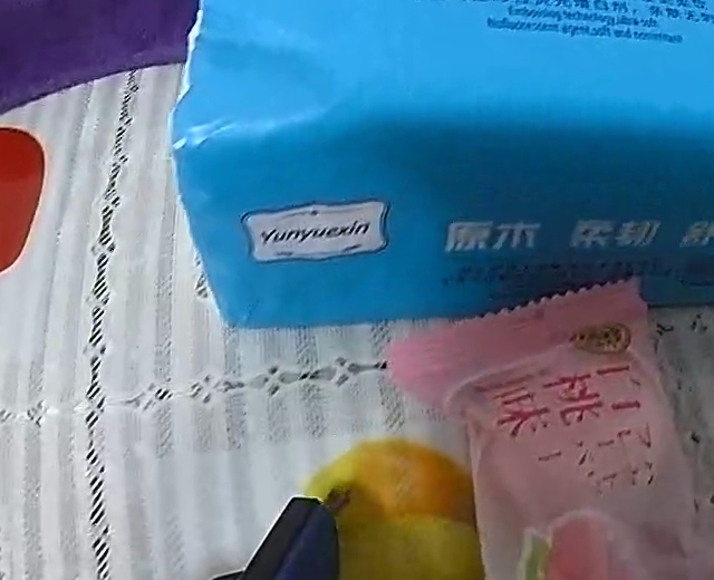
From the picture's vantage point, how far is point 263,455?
0.131 meters

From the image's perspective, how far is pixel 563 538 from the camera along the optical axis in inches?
4.07

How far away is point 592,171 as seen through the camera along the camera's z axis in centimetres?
10.6

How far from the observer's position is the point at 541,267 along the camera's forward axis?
127 mm

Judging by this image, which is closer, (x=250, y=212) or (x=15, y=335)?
(x=250, y=212)

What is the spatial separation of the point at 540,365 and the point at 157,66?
0.461 ft

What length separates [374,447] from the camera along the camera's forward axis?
131mm

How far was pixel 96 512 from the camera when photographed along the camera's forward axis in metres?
0.127

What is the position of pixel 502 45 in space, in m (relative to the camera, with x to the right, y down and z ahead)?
(0.022, -0.039, 0.103)

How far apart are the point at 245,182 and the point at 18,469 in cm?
8.2

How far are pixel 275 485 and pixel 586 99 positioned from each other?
89 mm

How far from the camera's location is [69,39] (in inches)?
6.88

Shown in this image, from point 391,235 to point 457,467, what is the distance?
46mm

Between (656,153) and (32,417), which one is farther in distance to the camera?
(32,417)

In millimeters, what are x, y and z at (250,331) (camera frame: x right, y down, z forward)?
(-23, 9, 145)

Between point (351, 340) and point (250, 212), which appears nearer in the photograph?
point (250, 212)

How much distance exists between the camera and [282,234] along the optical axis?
11.6cm
